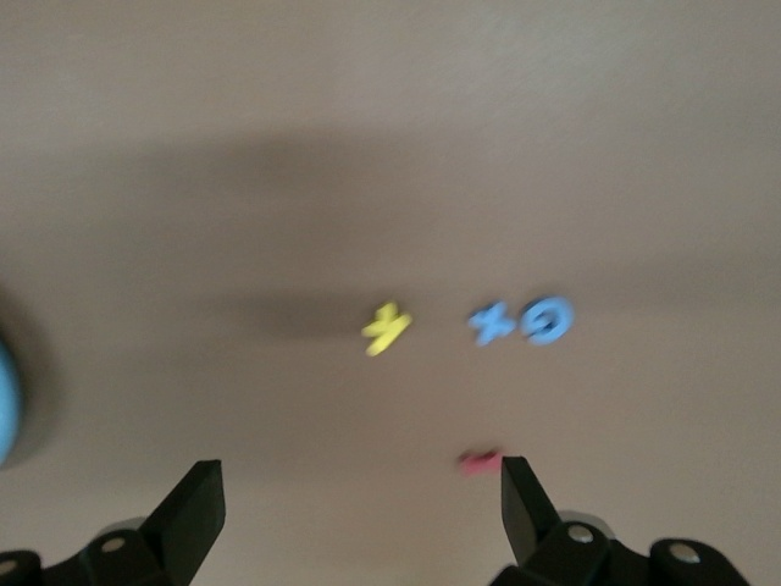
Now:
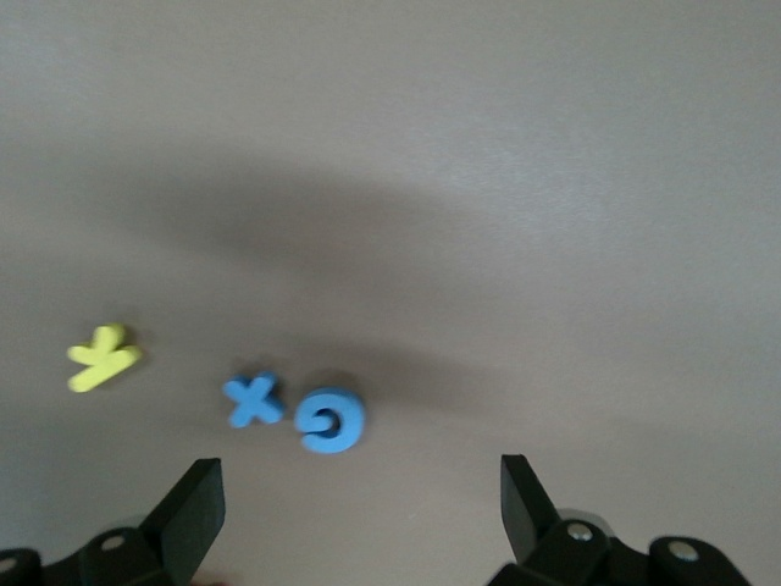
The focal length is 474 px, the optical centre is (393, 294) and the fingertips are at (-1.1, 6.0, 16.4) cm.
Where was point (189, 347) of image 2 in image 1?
[440, 301]
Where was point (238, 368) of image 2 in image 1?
[476, 304]
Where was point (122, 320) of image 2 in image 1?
[392, 297]
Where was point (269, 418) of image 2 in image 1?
[503, 332]
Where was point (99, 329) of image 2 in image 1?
[378, 309]
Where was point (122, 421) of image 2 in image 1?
[406, 365]
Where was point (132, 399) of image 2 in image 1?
[409, 348]
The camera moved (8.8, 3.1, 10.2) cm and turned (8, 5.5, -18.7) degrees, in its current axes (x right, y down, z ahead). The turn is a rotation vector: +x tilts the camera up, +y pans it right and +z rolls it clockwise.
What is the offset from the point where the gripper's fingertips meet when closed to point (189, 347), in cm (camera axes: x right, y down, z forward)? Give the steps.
Match in image 1: (440, 301)
Lens distortion: small
Without the rotation = (440, 301) rotated by (-8, -5.5, 18.7) degrees = (380, 374)
Parallax in x = 380 - 189 = 191 px
Pixels from centre = 380 - 393 = -13 px
Depth = (focal length * move right - pixels from centre * move ahead) / parallax = (474 * 8.8 - (-13) * 10.2) / 191 = (4171.2 - (-132.6)) / 191 = 4303.8 / 191 = 22.5 cm
Right of the camera = (x - centre x) * depth / focal length = (189 - 393) * 22.5 / 474 = -9.7 cm
Down from the camera = (y - centre y) * depth / focal length = (347 - 294) * 22.5 / 474 = 2.5 cm
From the fingertips = (right, down, depth) - fingertips = (-9.7, 2.5, 22.5) - (-1.1, 6.0, 16.4) = (-8.6, -3.5, 6.1) cm
Between the fingers? no
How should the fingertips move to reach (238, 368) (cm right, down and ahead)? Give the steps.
Match in image 1: (476, 304)
Lens distortion: small
Without the rotation = (476, 304) rotated by (-8, -5.5, 18.7) degrees = (413, 388)
Parallax in x = 413 - 238 = 175 px
Pixels from centre = 413 - 393 = 20 px
Depth = (focal length * move right - pixels from centre * move ahead) / parallax = (474 * 8.8 - 20 * 10.2) / 175 = (4171.2 - 204) / 175 = 3967.2 / 175 = 22.7 cm
Right of the camera = (x - centre x) * depth / focal length = (238 - 393) * 22.7 / 474 = -7.4 cm
Down from the camera = (y - centre y) * depth / focal length = (368 - 294) * 22.7 / 474 = 3.5 cm
From the fingertips = (right, down, depth) - fingertips = (-7.4, 3.5, 22.7) - (-1.1, 6.0, 16.4) = (-6.3, -2.5, 6.3) cm
Between the fingers? no
